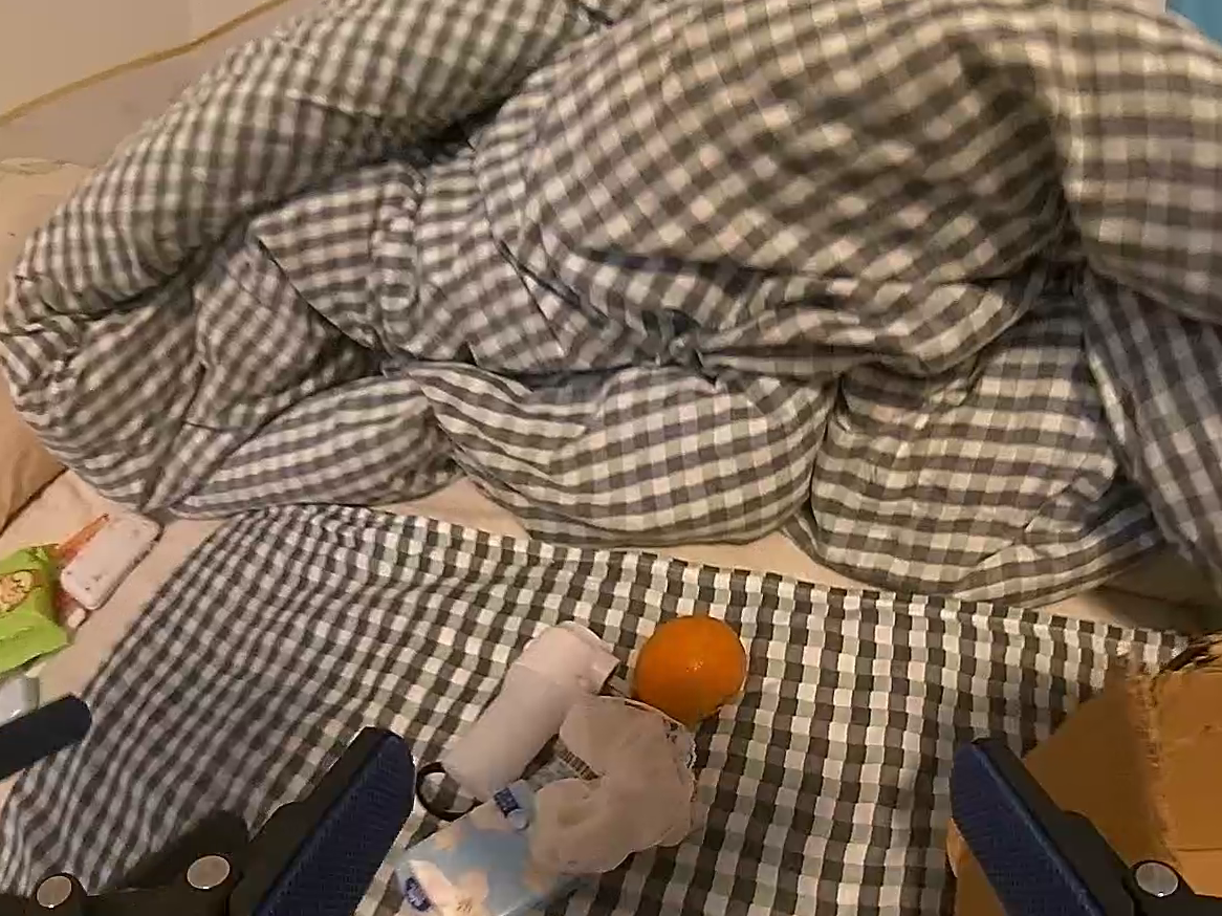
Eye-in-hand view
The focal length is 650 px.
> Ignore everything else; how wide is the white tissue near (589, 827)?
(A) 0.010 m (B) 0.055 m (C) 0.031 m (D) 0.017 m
(B)
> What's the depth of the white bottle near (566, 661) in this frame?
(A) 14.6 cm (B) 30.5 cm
(B)
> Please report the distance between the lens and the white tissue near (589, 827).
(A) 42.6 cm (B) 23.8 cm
(B)
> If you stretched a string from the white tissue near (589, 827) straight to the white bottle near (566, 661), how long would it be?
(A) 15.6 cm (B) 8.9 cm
(B)
